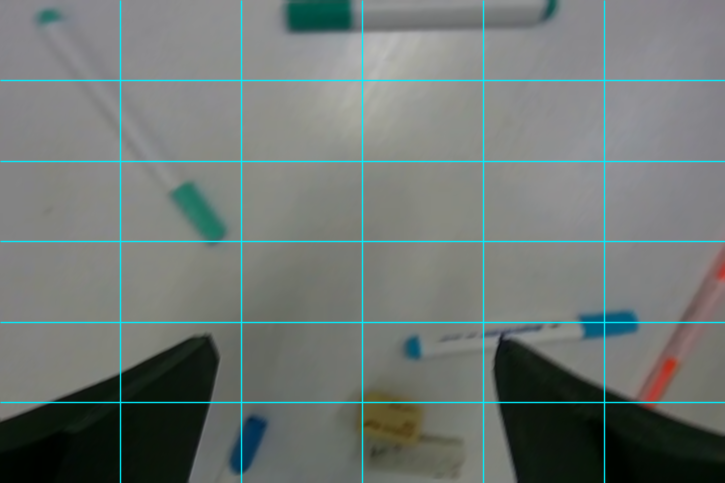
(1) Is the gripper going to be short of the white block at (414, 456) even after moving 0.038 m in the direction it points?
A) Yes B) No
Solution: B)
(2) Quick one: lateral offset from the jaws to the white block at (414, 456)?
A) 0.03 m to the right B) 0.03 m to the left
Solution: A)
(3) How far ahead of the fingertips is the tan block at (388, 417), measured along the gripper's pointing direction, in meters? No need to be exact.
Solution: 0.04 m.
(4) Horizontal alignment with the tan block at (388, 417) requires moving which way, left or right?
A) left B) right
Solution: B)
